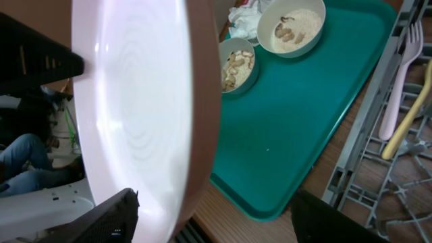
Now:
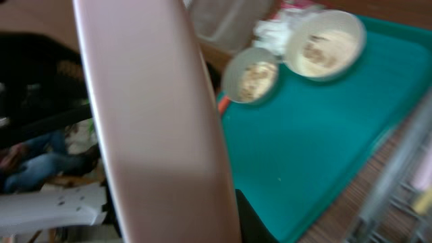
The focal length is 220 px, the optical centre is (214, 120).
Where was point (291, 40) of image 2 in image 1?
[262, 22]
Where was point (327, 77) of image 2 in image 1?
[298, 51]
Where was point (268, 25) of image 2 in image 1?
[240, 10]
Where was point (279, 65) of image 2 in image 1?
[253, 49]
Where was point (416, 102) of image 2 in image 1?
[376, 65]
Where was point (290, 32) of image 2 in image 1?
[260, 15]
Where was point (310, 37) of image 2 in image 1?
[279, 18]
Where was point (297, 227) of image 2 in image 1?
[286, 194]
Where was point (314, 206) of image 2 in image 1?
[299, 171]
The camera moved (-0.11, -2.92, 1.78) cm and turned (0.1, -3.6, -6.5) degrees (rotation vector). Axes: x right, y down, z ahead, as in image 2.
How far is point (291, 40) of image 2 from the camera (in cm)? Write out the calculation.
In image 1: (262, 22)
Lens distortion: small
Without the rotation = (262, 22) rotated by (-0.1, 3.6, 6.5) degrees = (288, 28)
Shift in y = 28 - 40 = -12 px
Pixels from centre = 28 - 120 = -92 px
Depth = (focal length * move down - pixels from centre * move ahead) / shift = (220 * (-2.92) - (-92) * 1.78) / (-12) = (-642.4 - (-163.76)) / (-12) = -478.64 / (-12) = 39.9 cm
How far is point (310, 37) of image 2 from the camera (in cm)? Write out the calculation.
In image 1: (279, 18)
Lens distortion: small
Without the rotation = (279, 18) rotated by (-0.1, 3.6, 6.5) degrees = (306, 25)
Shift in y = 25 - 37 = -12 px
Pixels from centre = 25 - 120 = -95 px
Depth = (focal length * move down - pixels from centre * move ahead) / shift = (220 * (-2.92) - (-95) * 1.78) / (-12) = (-642.4 - (-169.1)) / (-12) = -473.3 / (-12) = 39.4 cm
